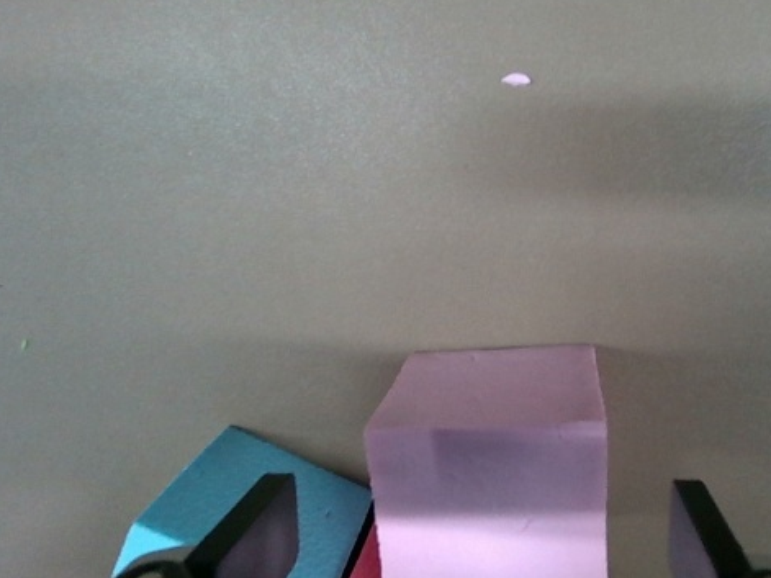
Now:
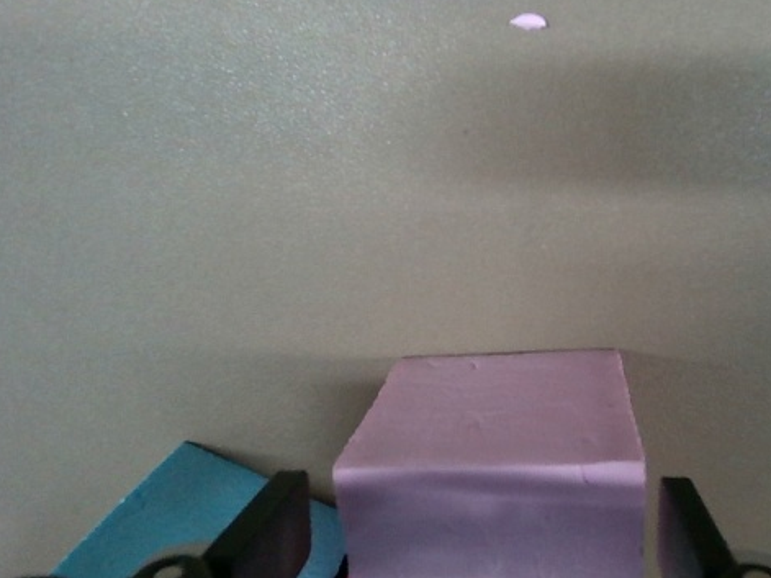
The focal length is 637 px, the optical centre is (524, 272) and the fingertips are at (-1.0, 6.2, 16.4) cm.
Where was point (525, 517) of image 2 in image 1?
[514, 468]
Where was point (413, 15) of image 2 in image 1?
[423, 74]
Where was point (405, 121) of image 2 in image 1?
[417, 159]
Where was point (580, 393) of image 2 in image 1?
[560, 377]
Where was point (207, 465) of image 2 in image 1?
[249, 446]
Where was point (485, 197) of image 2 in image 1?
[482, 219]
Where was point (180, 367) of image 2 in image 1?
[228, 362]
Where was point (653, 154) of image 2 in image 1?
[618, 184]
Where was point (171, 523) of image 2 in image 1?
[222, 495]
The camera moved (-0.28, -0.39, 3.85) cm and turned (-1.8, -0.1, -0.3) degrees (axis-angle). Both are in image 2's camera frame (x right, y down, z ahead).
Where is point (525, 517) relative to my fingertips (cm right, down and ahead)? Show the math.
Match in image 1: (514, 468)
Lens distortion: small
With the camera's turn undone = (514, 468) rotated by (1.8, 0.1, 0.3) degrees = (514, 446)
Shift in y = 446 - 517 = -71 px
Pixels from centre = 446 - 272 = 174 px
Depth = (focal length · move down - pixels from centre · move ahead) / shift = (637 · (-0.39) - 174 · 3.85) / (-71) = (-248.43 - 669.9) / (-71) = -918.33 / (-71) = 12.9 cm
Right of the camera = (x - centre x) · depth / focal length = (525 - 524) · 12.9 / 637 = 0.0 cm
Down from the camera = (y - centre y) · depth / focal length = (517 - 272) · 12.9 / 637 = 5.0 cm
From the fingertips = (right, down, depth) - fingertips = (0.0, 5.0, 12.9) - (-1.0, 6.2, 16.4) = (1.0, -1.2, -3.5) cm
If I closed now, would that point be between the fingertips? maybe
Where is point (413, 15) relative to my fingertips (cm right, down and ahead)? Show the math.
Match in image 1: (423, 74)
Lens distortion: small
With the camera's turn undone = (423, 74) rotated by (1.8, 0.1, 0.3) degrees = (424, 51)
Shift in y = 51 - 15 = 36 px
Pixels from centre = 51 - 272 = -221 px
Depth = (focal length · move down - pixels from centre · move ahead) / shift = (637 · (-0.39) - (-221) · 3.85) / 36 = (-248.43 - (-850.85)) / 36 = 602.42 / 36 = 16.7 cm
Right of the camera = (x - centre x) · depth / focal length = (413 - 524) · 16.7 / 637 = -2.9 cm
Down from the camera = (y - centre y) · depth / focal length = (15 - 272) · 16.7 / 637 = -6.7 cm
From the fingertips = (right, down, depth) - fingertips = (-2.9, -6.7, 16.7) - (-1.0, 6.2, 16.4) = (-1.9, -12.9, 0.3) cm
If I closed now, would that point be between the fingertips? no
